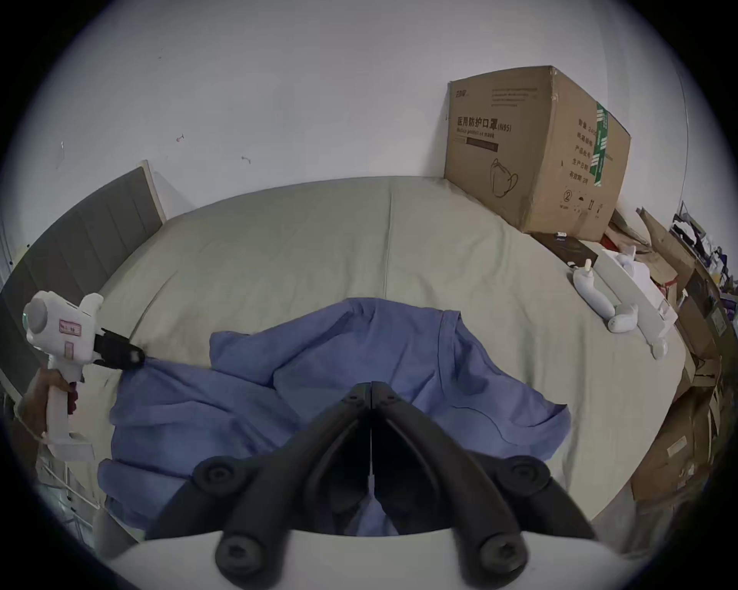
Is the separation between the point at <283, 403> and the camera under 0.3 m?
Yes.

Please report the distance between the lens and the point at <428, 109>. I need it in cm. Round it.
Approximately 72 cm.

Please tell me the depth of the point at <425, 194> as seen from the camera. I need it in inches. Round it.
Approximately 27 in.

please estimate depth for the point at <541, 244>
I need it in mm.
Approximately 453 mm.

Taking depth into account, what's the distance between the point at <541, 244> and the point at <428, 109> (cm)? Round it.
Approximately 77 cm.

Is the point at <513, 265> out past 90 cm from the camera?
No.

